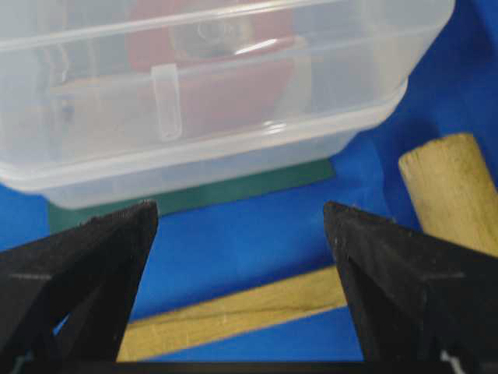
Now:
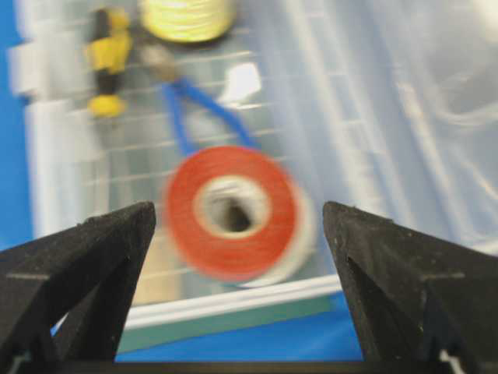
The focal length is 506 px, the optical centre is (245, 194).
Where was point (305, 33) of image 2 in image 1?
out of view
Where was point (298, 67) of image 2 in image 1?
out of view
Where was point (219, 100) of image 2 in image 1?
out of view
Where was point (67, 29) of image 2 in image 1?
out of view
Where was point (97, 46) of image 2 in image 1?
out of view
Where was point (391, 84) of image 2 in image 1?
out of view
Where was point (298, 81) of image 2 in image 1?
out of view
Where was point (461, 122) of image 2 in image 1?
out of view
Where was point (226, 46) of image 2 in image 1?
out of view
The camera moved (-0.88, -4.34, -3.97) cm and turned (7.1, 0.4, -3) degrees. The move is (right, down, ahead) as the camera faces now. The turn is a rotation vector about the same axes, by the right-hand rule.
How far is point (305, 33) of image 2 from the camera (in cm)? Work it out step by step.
In image 1: out of view, so can't triangulate
Depth ~ 43.7 cm
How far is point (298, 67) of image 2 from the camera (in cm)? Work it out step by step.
In image 1: out of view, so can't triangulate
Depth ~ 42.0 cm
